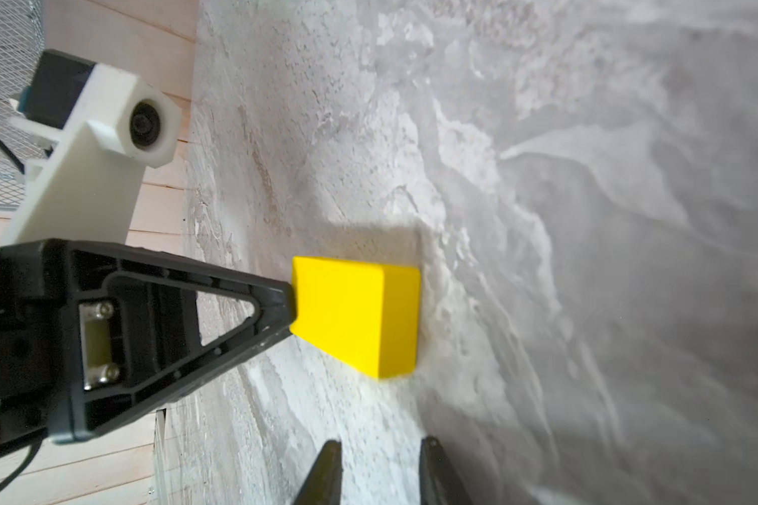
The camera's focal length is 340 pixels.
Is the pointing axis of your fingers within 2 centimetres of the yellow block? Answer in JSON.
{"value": false}
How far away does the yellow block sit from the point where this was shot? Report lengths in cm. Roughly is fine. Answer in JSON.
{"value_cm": 10}
